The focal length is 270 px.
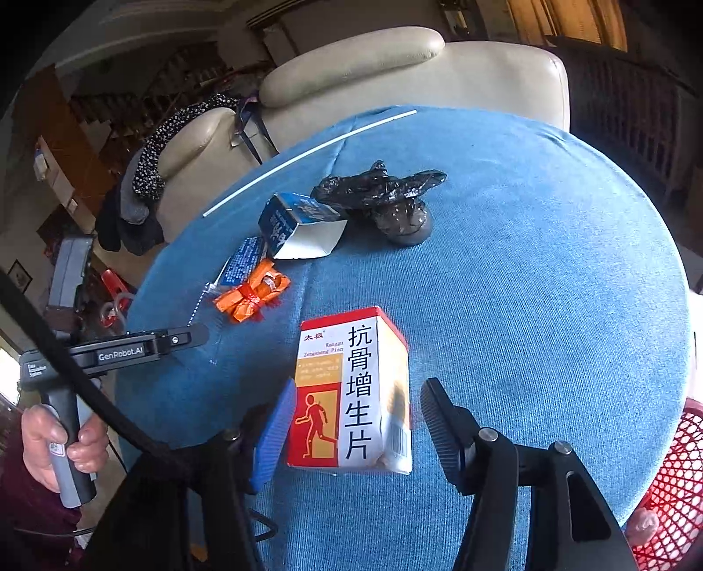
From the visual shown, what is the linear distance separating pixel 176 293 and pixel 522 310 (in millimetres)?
431

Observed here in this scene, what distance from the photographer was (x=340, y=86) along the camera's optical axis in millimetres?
534

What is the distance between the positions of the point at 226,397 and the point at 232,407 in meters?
0.012

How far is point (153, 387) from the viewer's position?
0.784ft

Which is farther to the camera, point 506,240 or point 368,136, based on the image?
point 368,136

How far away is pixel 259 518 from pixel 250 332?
16.0cm

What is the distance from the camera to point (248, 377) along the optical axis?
0.667ft

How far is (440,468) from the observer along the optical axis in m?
0.122

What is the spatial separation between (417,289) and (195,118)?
3.295ft

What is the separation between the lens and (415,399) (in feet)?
0.500

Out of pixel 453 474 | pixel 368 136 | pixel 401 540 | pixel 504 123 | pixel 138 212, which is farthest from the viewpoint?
pixel 138 212

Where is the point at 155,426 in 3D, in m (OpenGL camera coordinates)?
(-0.209, -0.122, -0.204)

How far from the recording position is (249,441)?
7.2 centimetres

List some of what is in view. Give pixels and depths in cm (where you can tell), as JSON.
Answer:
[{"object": "sofa", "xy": [396, 84], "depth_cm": 51.1}, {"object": "red mesh basket", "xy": [672, 483]}, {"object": "red-and-white medicine box", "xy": [352, 391], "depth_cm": 11.3}]

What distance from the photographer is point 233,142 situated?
0.679 m

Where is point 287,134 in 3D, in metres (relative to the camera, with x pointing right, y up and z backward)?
(-0.204, 0.515, -0.656)

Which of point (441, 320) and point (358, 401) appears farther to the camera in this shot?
point (441, 320)

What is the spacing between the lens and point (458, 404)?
141 mm
